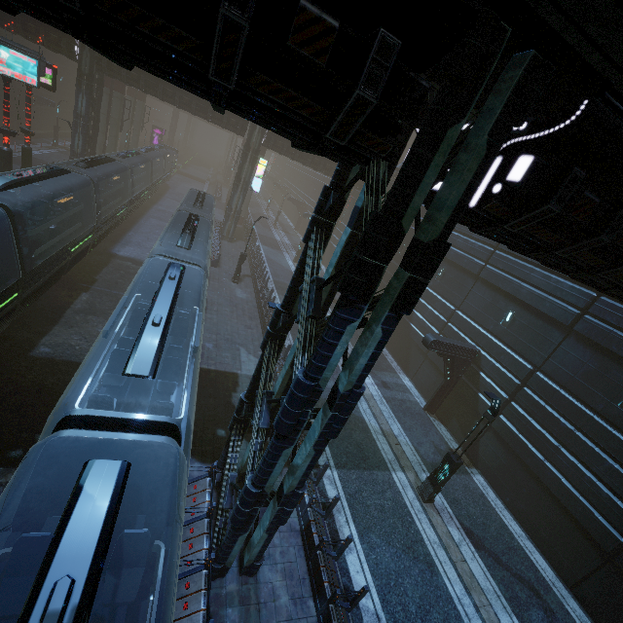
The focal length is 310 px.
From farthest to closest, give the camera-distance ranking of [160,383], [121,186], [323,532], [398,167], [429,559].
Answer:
[398,167] → [121,186] → [429,559] → [323,532] → [160,383]

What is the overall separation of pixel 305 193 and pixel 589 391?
53.0 metres

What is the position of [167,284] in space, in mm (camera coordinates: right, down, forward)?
(-4386, -818, 9516)

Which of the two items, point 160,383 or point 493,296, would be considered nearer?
point 160,383

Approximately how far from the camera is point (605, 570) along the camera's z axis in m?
11.2

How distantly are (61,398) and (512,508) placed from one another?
19.8 meters

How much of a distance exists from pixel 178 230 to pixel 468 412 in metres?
19.6

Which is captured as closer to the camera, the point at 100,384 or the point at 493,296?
the point at 100,384

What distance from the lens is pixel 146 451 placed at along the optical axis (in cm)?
550

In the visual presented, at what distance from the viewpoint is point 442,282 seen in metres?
21.5

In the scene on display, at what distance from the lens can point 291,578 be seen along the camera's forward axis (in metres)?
8.72

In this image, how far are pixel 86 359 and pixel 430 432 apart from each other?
17.7 metres

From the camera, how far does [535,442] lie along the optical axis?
14.0 metres

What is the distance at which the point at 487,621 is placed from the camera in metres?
9.76

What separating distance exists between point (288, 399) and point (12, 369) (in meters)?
13.0

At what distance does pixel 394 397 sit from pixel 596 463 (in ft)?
30.5

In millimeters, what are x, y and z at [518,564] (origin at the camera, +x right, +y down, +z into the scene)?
(8041, 9820, 12109)

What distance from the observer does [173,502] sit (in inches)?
250

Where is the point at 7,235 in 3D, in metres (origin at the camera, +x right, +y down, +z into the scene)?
(-10.86, -2.73, 11.12)

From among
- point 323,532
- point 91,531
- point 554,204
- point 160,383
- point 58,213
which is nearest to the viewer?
point 91,531

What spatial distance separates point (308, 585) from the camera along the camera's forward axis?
28.6 ft

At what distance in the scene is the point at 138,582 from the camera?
4664 mm
